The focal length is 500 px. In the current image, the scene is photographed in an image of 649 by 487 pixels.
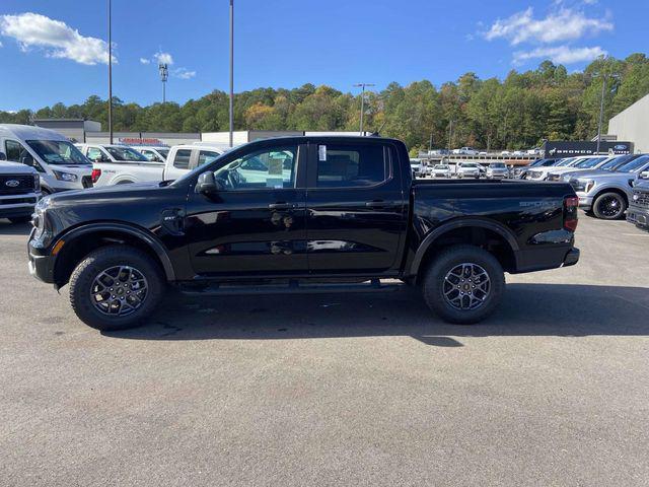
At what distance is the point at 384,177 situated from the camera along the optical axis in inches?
201

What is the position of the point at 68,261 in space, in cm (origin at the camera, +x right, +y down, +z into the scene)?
(-256, 18, 503)

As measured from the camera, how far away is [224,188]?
494 cm

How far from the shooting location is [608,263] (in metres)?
8.48

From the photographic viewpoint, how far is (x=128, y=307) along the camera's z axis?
4906 millimetres

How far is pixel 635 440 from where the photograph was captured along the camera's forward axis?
10.3 feet

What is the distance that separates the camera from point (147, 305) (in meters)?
4.92

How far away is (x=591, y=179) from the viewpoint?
14.1 metres

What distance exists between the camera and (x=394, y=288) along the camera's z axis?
16.9ft

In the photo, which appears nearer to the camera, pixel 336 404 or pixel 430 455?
pixel 430 455

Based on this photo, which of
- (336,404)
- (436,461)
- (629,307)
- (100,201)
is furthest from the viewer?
(629,307)

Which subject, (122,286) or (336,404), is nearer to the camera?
(336,404)

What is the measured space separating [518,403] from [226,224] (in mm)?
2959

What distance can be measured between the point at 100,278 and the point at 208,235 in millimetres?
1112

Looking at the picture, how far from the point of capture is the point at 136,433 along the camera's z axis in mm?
3156

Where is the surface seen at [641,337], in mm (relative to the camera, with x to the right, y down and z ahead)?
(3140, 929, 4973)

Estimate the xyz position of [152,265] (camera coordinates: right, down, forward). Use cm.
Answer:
(-168, 21, 490)

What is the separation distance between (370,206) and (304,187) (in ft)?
2.23

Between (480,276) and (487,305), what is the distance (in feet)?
1.03

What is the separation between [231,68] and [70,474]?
23.1 metres

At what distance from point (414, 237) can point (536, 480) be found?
8.87 ft

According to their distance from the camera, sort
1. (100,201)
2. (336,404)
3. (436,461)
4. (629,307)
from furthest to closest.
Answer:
(629,307)
(100,201)
(336,404)
(436,461)
